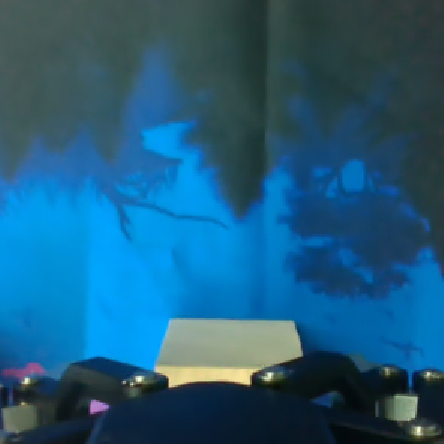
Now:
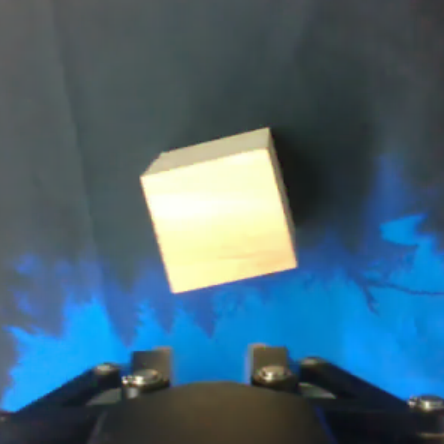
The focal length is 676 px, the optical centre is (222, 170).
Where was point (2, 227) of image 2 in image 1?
out of view
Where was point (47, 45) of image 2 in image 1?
out of view
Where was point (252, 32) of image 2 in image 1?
out of view
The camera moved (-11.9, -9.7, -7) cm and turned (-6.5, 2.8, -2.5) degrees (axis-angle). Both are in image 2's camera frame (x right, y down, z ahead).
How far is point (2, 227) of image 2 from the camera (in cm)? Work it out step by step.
In image 1: out of view, so can't triangulate
Estimated depth ≈ 36.6 cm
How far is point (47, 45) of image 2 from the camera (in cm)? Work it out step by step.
In image 1: out of view, so can't triangulate
Estimated depth ≈ 34.7 cm
